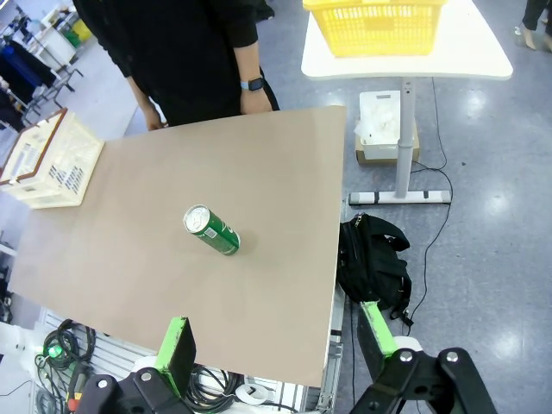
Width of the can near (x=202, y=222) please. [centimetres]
4.8
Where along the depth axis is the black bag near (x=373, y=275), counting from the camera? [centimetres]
105.1
